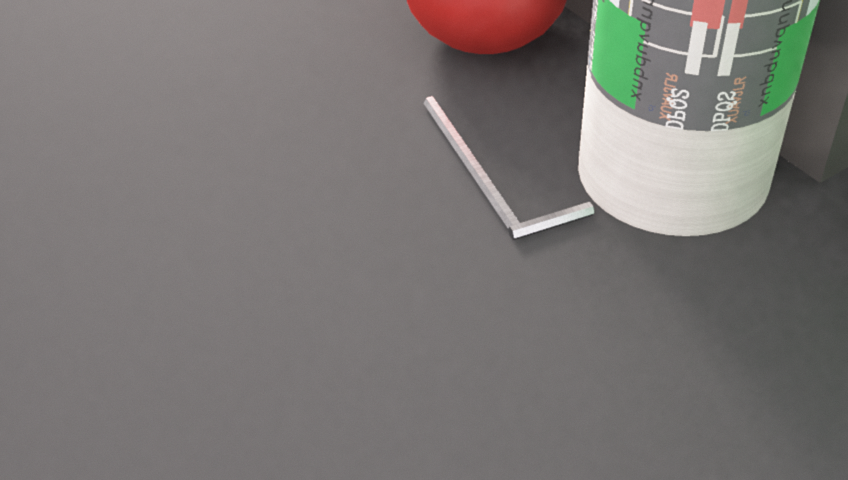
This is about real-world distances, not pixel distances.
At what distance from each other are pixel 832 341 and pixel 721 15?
0.094 metres

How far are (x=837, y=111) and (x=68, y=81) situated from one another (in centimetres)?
26.1

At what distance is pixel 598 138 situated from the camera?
12.46 inches

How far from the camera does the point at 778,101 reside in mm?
294

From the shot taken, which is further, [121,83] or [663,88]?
[121,83]

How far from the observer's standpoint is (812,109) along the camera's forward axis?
32.4 cm

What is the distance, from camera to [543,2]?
0.360 metres

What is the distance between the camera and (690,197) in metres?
0.310

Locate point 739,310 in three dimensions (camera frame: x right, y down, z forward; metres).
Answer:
(0.088, 0.020, 0.299)

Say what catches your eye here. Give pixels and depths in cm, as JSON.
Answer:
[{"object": "hex key", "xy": [492, 191], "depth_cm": 33.1}]

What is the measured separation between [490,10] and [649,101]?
0.085 metres

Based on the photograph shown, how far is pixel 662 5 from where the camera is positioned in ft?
0.887

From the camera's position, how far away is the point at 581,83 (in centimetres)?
37.6

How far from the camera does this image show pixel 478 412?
276 millimetres

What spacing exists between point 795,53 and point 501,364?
114mm

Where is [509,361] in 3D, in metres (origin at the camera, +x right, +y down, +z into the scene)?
(0.023, 0.033, 0.288)

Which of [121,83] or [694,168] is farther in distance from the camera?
[121,83]

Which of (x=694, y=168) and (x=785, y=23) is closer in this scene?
(x=785, y=23)
